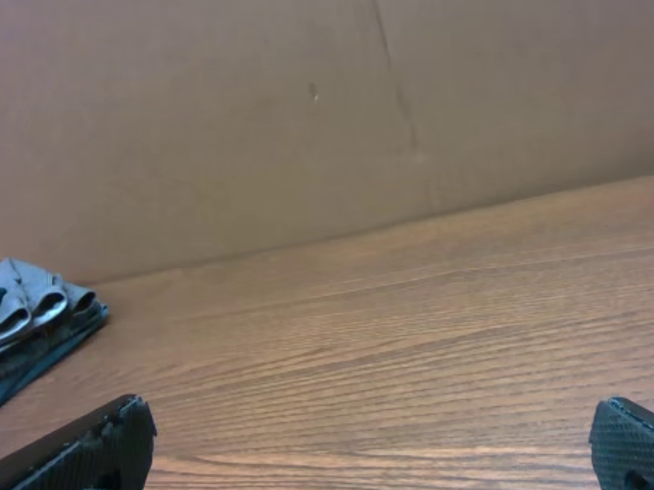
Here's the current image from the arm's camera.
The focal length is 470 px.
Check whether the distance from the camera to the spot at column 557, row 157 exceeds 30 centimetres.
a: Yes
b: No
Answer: a
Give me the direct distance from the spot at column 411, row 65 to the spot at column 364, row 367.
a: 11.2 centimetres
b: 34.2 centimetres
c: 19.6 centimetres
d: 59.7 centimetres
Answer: b
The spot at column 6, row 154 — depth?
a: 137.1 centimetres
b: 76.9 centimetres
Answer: b
